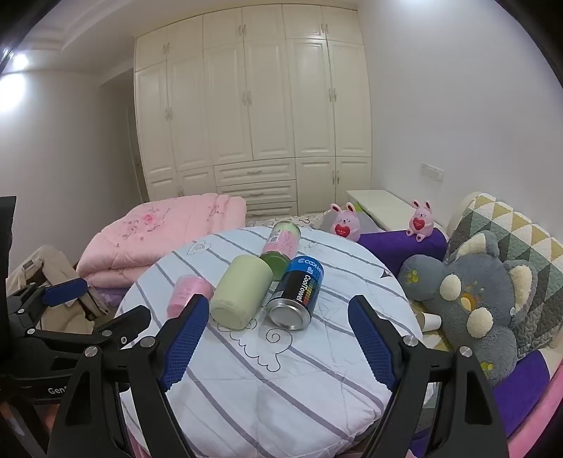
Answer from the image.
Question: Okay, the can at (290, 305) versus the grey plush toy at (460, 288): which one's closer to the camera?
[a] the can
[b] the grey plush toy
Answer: a

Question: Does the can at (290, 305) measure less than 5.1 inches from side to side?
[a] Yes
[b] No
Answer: a

